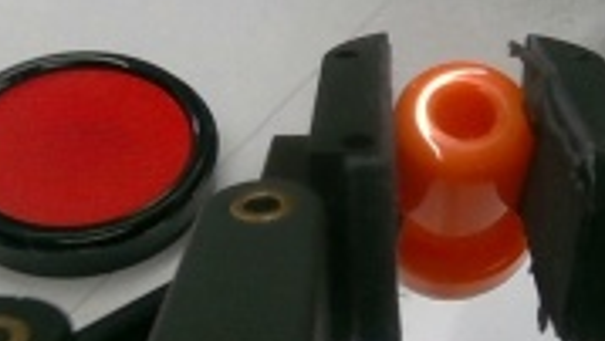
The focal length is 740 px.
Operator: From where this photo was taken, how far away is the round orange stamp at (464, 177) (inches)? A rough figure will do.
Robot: 3
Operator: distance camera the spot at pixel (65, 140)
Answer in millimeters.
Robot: 200
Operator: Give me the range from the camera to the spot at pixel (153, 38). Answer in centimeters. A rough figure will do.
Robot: 25
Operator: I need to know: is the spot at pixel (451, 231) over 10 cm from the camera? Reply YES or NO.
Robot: NO
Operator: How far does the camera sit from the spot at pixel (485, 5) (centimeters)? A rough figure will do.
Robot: 28
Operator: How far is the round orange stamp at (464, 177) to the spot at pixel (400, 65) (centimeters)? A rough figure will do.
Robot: 18
